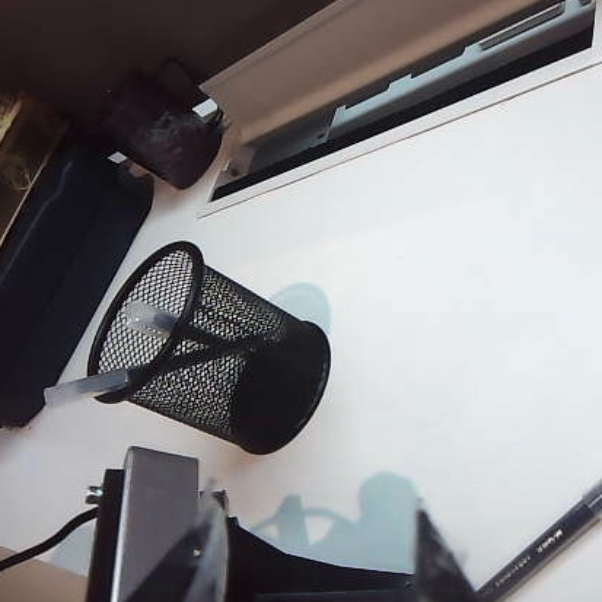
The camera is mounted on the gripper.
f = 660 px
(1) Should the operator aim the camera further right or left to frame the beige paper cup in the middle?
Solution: left
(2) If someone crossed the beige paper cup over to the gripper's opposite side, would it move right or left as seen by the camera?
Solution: right
